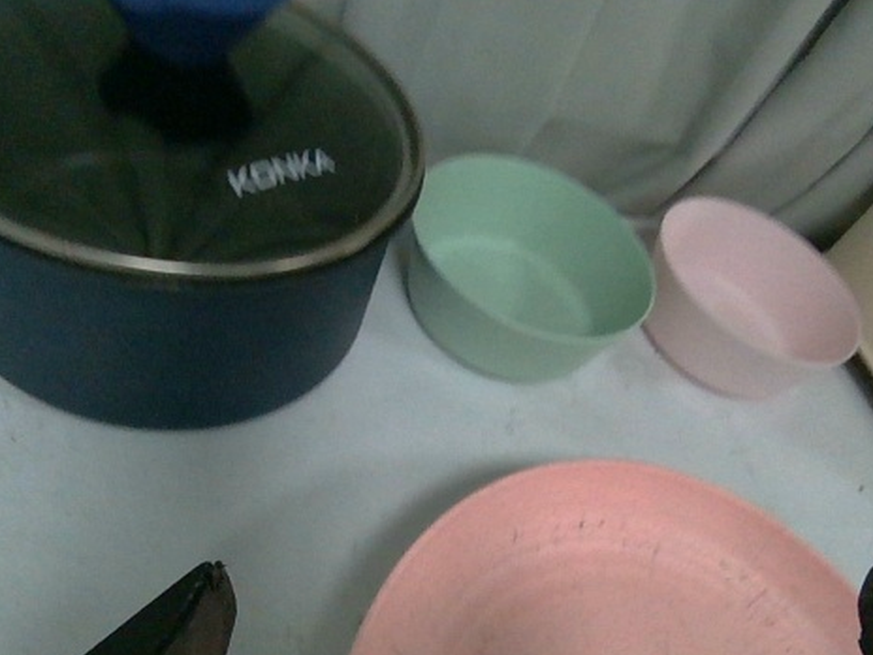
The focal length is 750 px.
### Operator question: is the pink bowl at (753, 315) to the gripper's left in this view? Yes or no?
no

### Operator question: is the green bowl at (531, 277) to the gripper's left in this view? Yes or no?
no

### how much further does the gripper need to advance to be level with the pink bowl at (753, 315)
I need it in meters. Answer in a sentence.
The approach depth from the fingertips to the pink bowl at (753, 315) is about 0.338 m.

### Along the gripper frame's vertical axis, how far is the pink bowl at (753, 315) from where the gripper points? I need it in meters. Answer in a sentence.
The gripper's vertical error to the pink bowl at (753, 315), expressed in its own frame, is 0.104 m down.

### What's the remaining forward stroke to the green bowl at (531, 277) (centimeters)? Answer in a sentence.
The along-axis distance from the fingertips to the green bowl at (531, 277) works out to 30.2 cm.

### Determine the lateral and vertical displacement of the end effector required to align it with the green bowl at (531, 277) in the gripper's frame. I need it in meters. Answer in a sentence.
To center the green bowl at (531, 277) on the tool axis, the gripper moves 0.028 m to the right and 0.068 m down.

